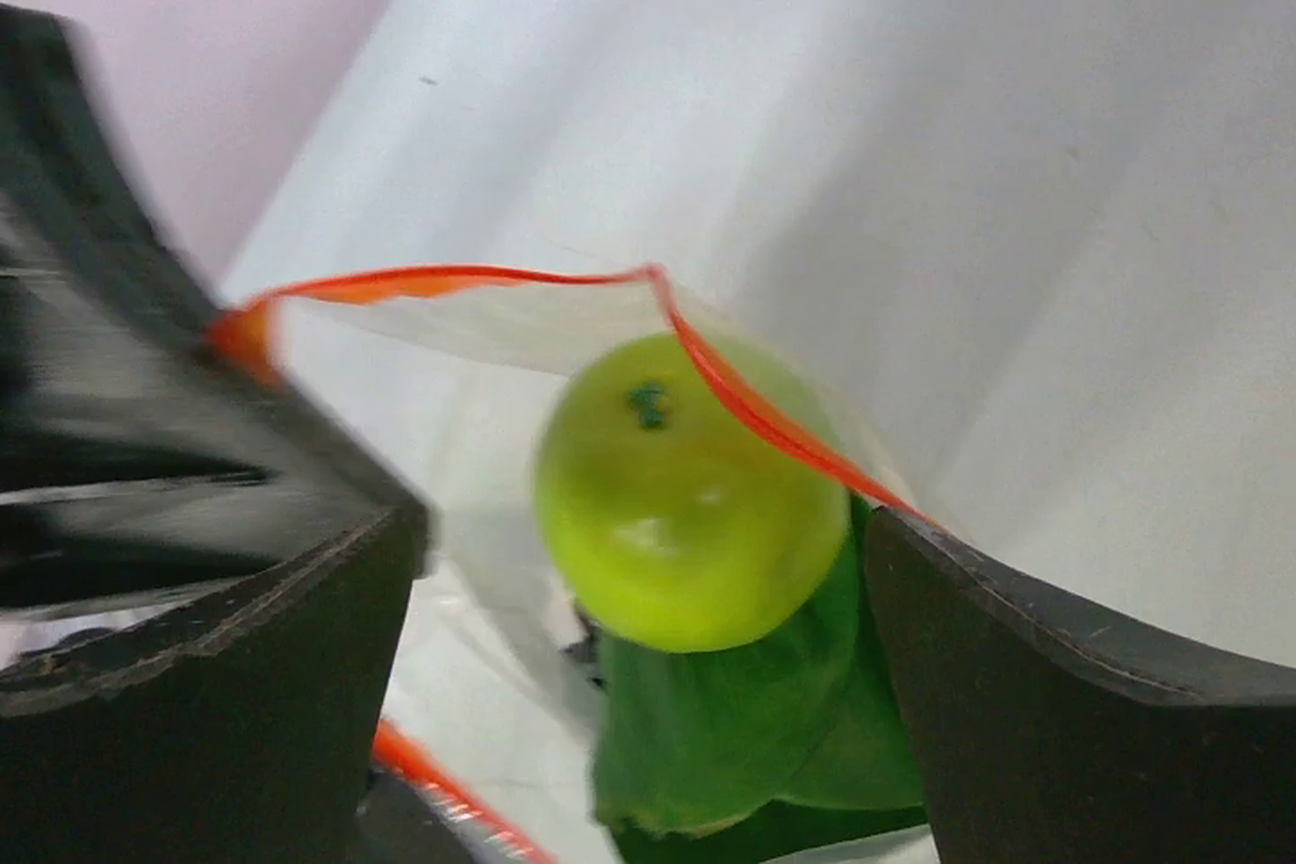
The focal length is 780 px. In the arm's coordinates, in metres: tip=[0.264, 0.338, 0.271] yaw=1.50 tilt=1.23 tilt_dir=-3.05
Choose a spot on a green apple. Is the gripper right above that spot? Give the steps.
Green apple: pixel (693, 526)
Spot straight below the gripper: (689, 546)
Gap right in the picture ≈ 0.002 m
Gap up in the picture ≈ 0.004 m
Picture right, in the arm's axes = (cos(yaw), sin(yaw)) = (cos(1.50), sin(1.50)) = (0.071, 0.997)
Picture up, in the arm's axes = (-sin(yaw), cos(yaw)) = (-0.997, 0.071)
Move = gap right × picture right + gap up × picture up = 0.002 × (0.071, 0.997) + 0.004 × (-0.997, 0.071) = (-0.004, 0.002) m
Target = tip + move = (0.264, 0.338) + (-0.004, 0.002) = (0.260, 0.340) m
Distance to move = √((-0.004)² + 0.002²) = 0.004 m
Lined up (within 0.02 m)? 0.004 < 0.02, so yes
